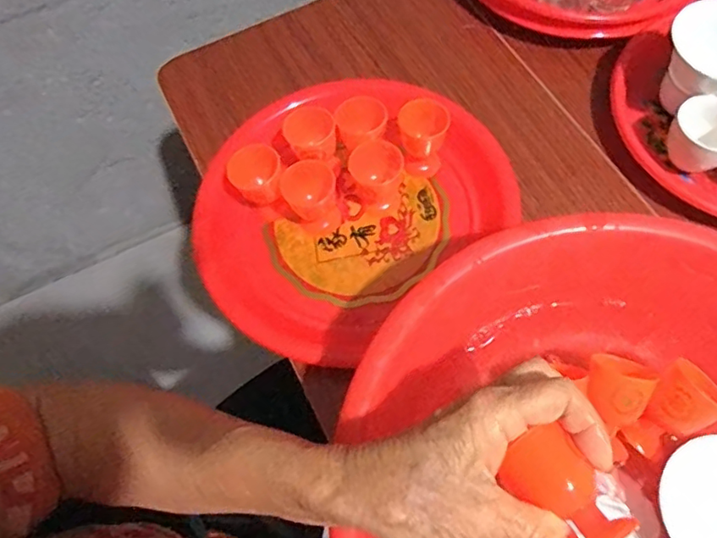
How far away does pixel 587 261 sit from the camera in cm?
35.7

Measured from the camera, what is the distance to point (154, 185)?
1022 millimetres

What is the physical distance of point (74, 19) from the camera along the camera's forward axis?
0.71m

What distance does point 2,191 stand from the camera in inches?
34.51

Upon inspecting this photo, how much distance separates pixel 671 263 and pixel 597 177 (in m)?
0.14

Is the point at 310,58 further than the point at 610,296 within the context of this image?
Yes

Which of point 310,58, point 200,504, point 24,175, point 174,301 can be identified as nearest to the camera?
point 200,504

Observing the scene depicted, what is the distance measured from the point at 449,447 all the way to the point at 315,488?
0.06 m

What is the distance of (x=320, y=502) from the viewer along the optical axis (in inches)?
9.75

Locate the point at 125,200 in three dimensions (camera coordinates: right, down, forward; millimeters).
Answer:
(-404, -122, 1018)

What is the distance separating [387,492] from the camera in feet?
0.78

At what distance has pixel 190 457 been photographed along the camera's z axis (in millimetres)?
284

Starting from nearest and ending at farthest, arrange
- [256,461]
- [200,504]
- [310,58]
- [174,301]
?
[256,461], [200,504], [310,58], [174,301]

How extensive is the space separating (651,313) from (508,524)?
213 mm

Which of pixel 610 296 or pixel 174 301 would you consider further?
pixel 174 301

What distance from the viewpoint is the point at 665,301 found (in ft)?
1.20

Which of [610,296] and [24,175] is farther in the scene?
[24,175]

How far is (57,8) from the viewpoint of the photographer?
2.273 ft

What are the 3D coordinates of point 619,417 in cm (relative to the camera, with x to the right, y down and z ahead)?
(16.3, 9.2, 33.2)

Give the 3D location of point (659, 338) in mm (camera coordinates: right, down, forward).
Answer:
(219, 50, 382)

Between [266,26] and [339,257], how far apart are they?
28.5 cm

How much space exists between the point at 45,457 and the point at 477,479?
217mm

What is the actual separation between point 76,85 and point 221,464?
0.70 m
